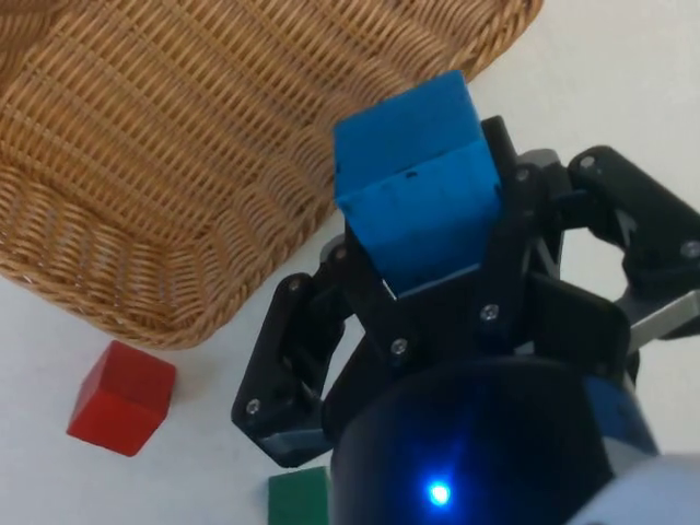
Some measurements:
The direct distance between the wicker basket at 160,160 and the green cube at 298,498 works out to 30.0 centimeters.
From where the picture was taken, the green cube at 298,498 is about 53.8 centimeters away.
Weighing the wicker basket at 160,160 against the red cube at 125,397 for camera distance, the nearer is the wicker basket.
